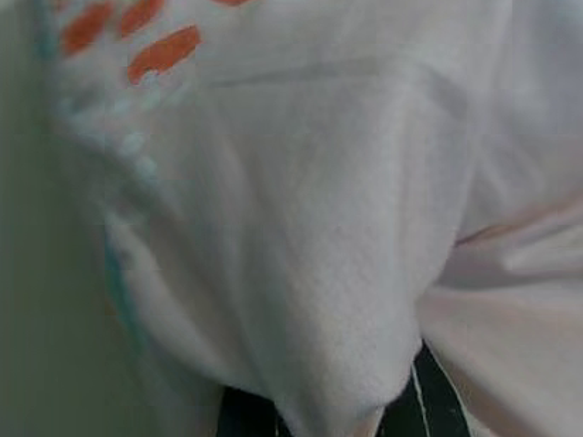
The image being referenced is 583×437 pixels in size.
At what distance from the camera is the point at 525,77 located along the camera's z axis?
9.1 centimetres

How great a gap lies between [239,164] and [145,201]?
22 millimetres

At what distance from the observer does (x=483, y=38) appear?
81mm

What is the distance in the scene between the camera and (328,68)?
8.2 cm

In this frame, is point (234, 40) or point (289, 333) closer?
point (289, 333)

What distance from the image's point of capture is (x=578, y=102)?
0.097 m

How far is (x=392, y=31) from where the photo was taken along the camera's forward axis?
82mm

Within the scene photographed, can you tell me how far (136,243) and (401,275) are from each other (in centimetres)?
4.5

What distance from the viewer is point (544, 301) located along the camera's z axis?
10.5 centimetres

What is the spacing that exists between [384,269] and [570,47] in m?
0.055

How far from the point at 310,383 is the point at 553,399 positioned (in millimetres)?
53

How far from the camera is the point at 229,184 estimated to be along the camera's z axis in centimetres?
8.0

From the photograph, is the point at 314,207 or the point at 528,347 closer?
the point at 314,207

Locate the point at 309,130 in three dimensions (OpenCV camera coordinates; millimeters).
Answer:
(2, -12, 76)

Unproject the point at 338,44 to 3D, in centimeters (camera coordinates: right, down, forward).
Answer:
(0.7, -2.6, 8.5)

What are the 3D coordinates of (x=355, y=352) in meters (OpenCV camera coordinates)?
(0.007, 0.015, 0.063)

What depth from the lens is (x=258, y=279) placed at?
0.069m

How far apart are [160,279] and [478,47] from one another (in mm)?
57

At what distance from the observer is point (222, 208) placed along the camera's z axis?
7.8cm
